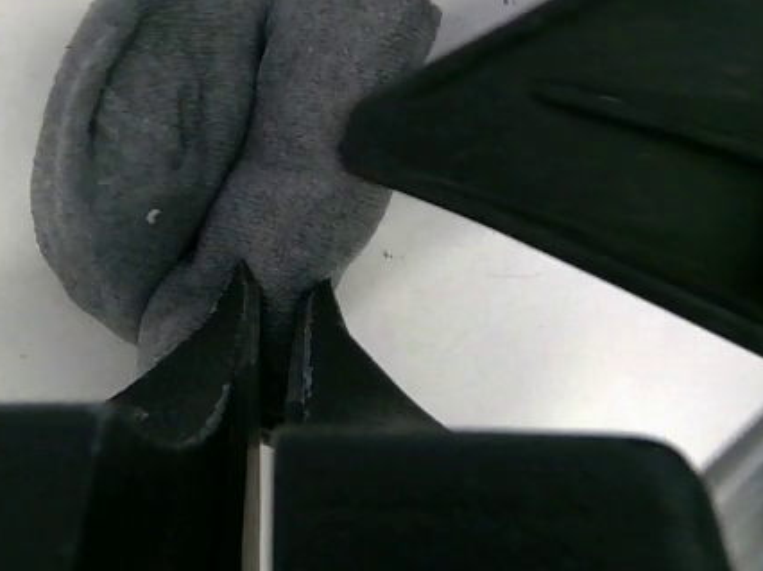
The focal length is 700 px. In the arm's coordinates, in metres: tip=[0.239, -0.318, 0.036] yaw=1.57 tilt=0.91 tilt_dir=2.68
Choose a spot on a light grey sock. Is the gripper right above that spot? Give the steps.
Light grey sock: pixel (291, 215)
Where the gripper would land: (242, 266)
Error right in the image ≈ -0.007 m (as if seen from straight overhead; perspective puts the point's pixel right of the landing spot)
Error up in the image ≈ 0.017 m
Image right, in the arm's axes = (cos(yaw), sin(yaw)) = (cos(1.57), sin(1.57)) = (0.001, 1.000)
Image up, in the arm's axes = (-sin(yaw), cos(yaw)) = (-1.000, 0.001)
Move = error right × image right + error up × image up = -0.007 × (0.001, 1.000) + 0.017 × (-1.000, 0.001) = (-0.017, -0.007) m
New position = tip + move = (0.239, -0.318) + (-0.017, -0.007) = (0.222, -0.325) m
Length of the move = √((-0.017)² + (-0.007)²) = 0.018 m
Lined up (within 0.02 m)? 0.018 < 0.02, so yes
